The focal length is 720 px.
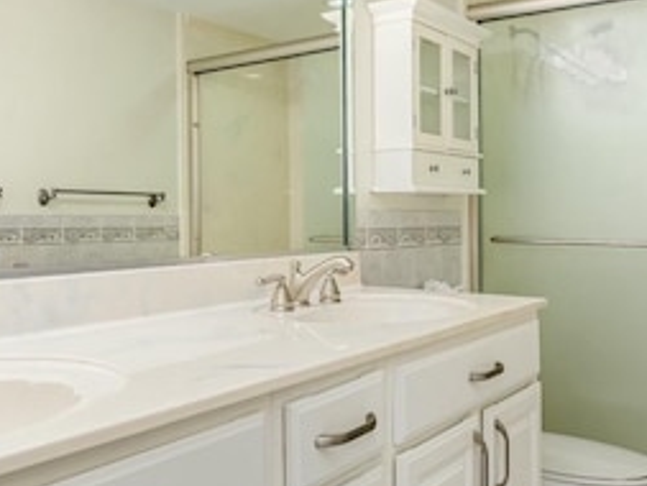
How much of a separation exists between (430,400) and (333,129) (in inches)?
37.4

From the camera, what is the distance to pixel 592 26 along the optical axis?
2607mm

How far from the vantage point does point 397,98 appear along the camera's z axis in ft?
6.99

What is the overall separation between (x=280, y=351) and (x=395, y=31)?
4.36 ft

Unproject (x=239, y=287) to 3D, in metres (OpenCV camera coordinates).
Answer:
(-0.20, 0.10, 1.67)

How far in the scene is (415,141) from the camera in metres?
2.14

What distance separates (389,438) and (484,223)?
1716 mm

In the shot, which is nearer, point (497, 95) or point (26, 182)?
point (26, 182)

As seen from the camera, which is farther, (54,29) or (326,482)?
(54,29)

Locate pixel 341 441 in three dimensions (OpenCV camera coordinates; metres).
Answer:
(0.02, 0.29, 1.07)

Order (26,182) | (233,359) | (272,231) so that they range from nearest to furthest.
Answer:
(233,359), (26,182), (272,231)

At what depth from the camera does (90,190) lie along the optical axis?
1.37 m

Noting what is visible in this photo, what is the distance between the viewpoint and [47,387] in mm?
940

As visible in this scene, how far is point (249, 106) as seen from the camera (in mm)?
1794

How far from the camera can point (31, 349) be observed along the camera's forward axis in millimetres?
1090

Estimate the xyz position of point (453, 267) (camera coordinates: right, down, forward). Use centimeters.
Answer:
(46, 8, 266)

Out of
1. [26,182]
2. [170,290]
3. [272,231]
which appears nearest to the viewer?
[26,182]

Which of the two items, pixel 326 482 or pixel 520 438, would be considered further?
pixel 520 438

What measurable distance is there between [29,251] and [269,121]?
796 millimetres

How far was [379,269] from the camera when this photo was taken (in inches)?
86.7

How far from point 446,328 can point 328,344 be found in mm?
280

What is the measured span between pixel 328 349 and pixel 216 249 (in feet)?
2.01

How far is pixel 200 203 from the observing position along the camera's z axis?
1633 mm
